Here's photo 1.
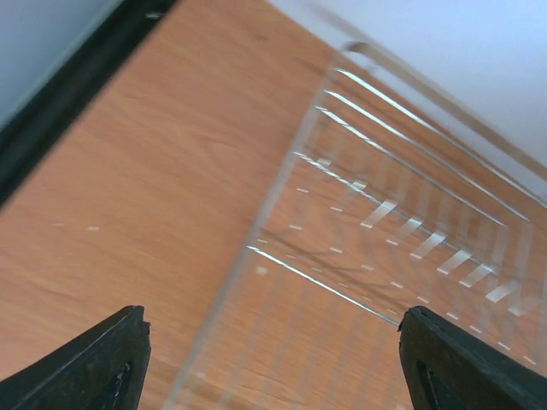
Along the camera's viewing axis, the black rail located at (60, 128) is 12.3 inches out.
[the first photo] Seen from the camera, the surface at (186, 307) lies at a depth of 12.1 inches.
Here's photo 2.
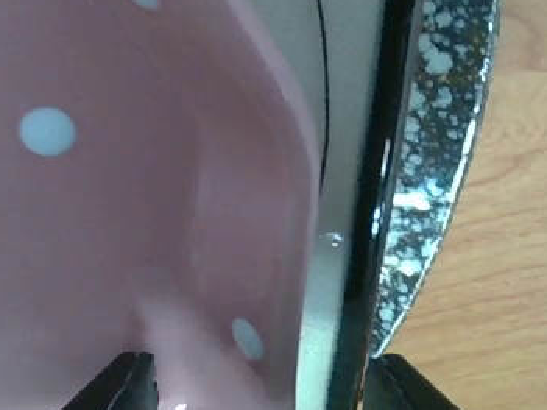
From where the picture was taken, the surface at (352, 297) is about 4.2 inches away.
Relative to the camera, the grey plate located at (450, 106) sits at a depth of 4.8 inches.
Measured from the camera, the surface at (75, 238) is 3.8 inches away.
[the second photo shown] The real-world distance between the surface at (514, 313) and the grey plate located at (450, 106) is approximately 3.7 inches.
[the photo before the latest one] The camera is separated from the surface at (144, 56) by 13.6 inches.
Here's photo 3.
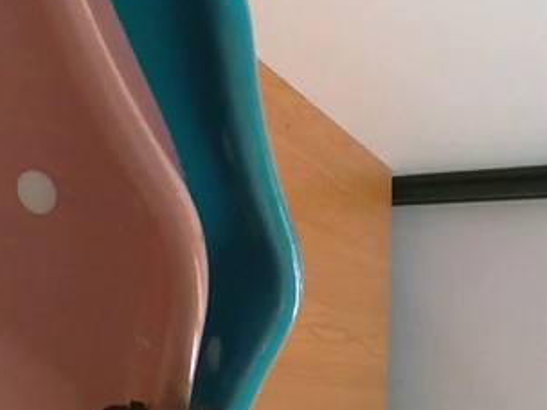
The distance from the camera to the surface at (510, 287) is 31.8 inches.
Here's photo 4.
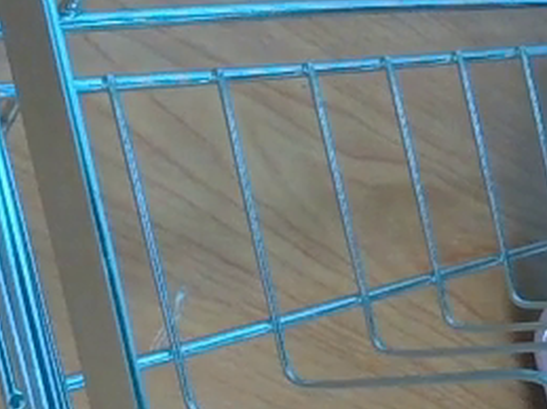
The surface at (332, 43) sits 10.5 inches from the camera.
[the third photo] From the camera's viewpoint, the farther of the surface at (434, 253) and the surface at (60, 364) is the surface at (434, 253).
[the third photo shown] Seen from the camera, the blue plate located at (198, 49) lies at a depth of 4.3 inches.
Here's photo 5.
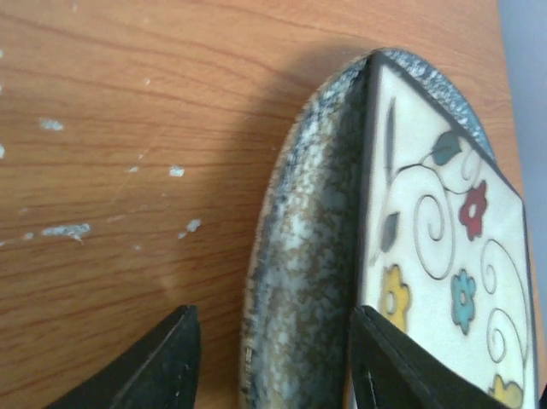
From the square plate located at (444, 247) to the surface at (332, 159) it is 3.7 inches.
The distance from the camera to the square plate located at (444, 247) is 7.1 inches.
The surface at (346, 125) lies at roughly 5.4 inches from the camera.
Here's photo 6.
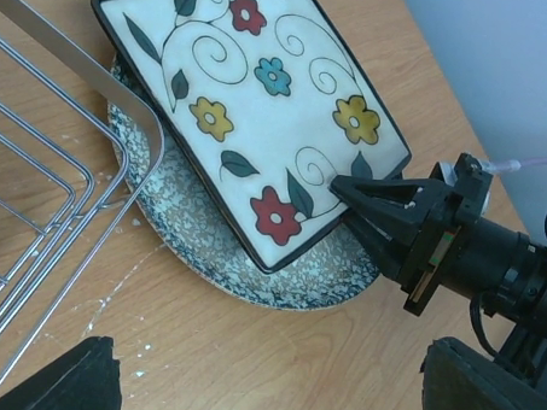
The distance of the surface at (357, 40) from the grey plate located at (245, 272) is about 12.4 inches.
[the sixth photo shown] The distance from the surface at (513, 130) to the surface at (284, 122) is 15.9 inches.
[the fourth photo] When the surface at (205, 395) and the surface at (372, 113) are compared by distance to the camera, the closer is the surface at (205, 395).
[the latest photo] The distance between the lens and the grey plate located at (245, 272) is 12.8 inches.
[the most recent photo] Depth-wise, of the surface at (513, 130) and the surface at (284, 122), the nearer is the surface at (284, 122).
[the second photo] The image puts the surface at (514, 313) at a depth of 7.4 inches.
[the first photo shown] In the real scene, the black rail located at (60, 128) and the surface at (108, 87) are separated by 2.4 inches, point to point.
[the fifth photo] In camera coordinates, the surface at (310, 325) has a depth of 4.7 inches.
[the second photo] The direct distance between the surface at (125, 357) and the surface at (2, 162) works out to 1.4 inches.
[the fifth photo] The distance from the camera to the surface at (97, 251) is 3.5 inches.
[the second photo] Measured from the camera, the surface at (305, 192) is 3.4 inches away.
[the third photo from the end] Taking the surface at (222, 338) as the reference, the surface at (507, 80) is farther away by 3.8 inches.
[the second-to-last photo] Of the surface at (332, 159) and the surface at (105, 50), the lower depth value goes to the surface at (105, 50).
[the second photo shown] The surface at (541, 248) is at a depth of 7.0 inches.
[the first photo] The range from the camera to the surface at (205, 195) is 13.1 inches.
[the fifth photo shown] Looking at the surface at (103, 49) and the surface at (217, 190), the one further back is the surface at (217, 190).
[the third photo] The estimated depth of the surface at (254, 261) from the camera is 4.4 inches.
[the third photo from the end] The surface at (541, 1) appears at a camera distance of 11.8 inches.
